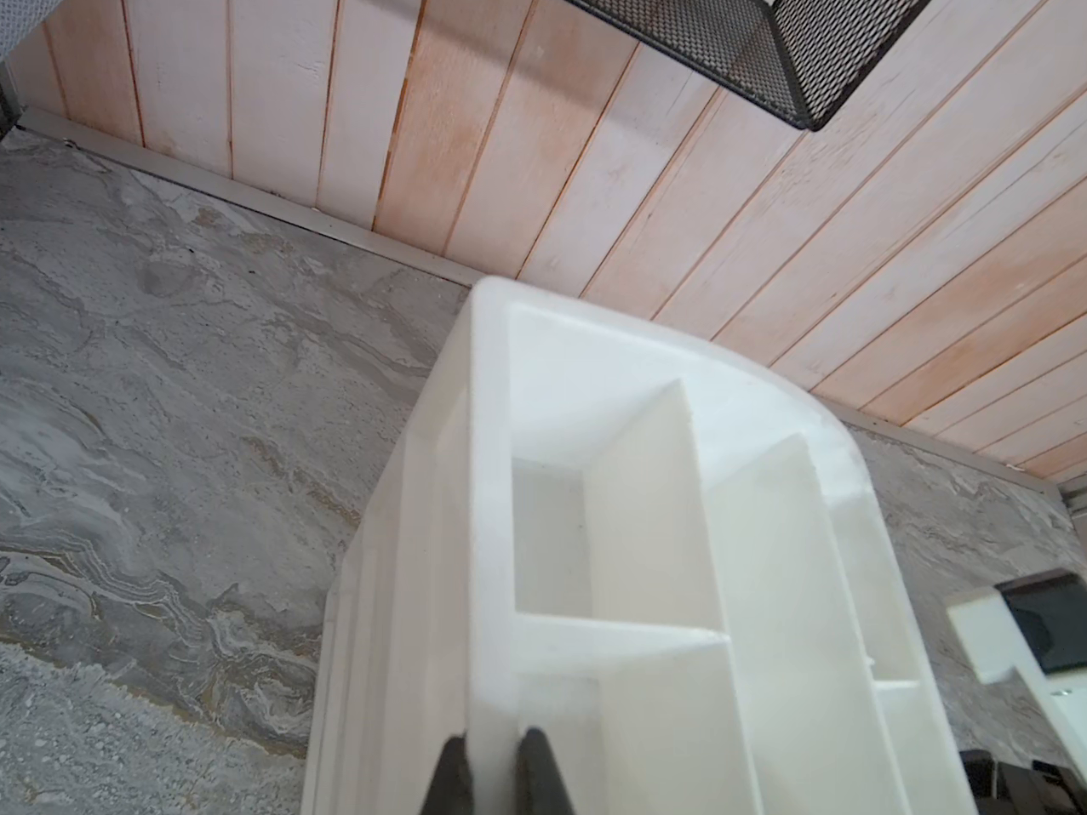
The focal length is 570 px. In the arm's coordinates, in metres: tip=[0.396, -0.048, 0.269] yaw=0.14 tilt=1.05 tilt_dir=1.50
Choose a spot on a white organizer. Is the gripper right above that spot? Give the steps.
White organizer: pixel (506, 621)
Where the gripper would land: (329, 786)
Gap right in the picture ≈ -0.003 m
Gap up in the picture ≈ 0.018 m
Picture right, in the arm's axes = (cos(yaw), sin(yaw)) = (cos(0.14), sin(0.14)) = (0.990, 0.140)
Picture up, in the arm's axes = (-sin(yaw), cos(yaw)) = (-0.140, 0.990)
Move = gap right * picture right + gap up * picture up = -0.003 * (0.990, 0.140) + 0.018 * (-0.140, 0.990) = (-0.005, 0.017) m
Goal = tip + move = (0.396, -0.048) + (-0.005, 0.017) = (0.391, -0.031) m
Distance to move = sqrt((-0.005)^2 + 0.017^2) = 0.018 m
Lined up (within 0.02 m)? 0.018 < 0.02, so yes
